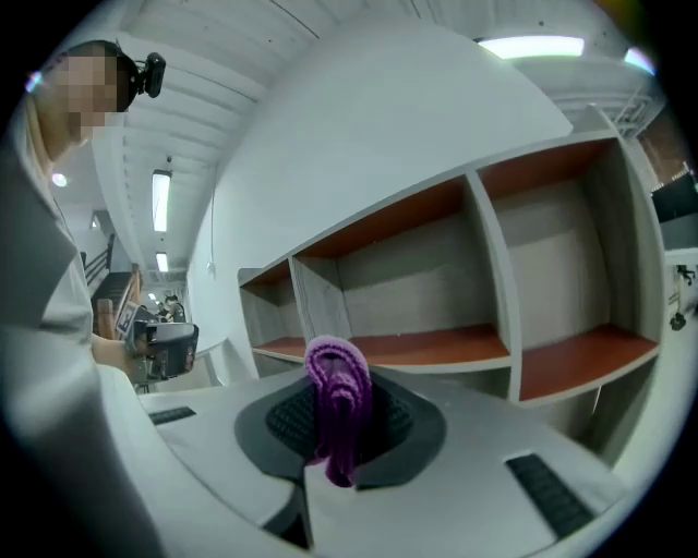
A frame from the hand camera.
A string stretched from point [331, 326] to the red shelf boards at [436, 347] would measure 21 cm.
Of point [331, 326] and point [476, 270], nearest the camera position is point [476, 270].
Relative to point [241, 159], point [211, 259] is further back by 38 cm.
From where the picture was taken, the red shelf boards at [436, 347] is about 21 cm away.
Point [386, 332] sits 34 cm from the camera.
In camera coordinates, point [410, 337] has a depth of 29 cm.
The distance between the lens and point [406, 294] is 32 cm.
